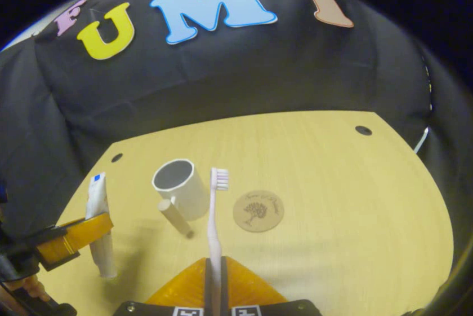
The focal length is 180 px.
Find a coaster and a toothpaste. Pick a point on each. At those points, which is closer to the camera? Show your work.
Coaster: at (258, 211), depth ~ 30.1 cm
Toothpaste: at (100, 246), depth ~ 19.5 cm
Compare the depths: 19.5 < 30.1
Closer: toothpaste
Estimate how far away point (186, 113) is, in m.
0.616
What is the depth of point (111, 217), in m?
0.381
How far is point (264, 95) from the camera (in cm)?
49.7
